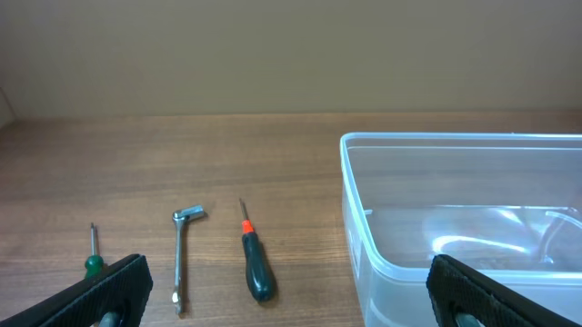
Prompt: In a left-right mirrored copy of the photo, which side of the green-handled screwdriver at column 94, row 263 is the wrench at column 185, row 214 on, right or left?
Response: left

Prompt: Should I tell a person facing the camera to turn to their right from the wrench at column 185, row 214 to find the green-handled screwdriver at column 94, row 263?
Response: yes

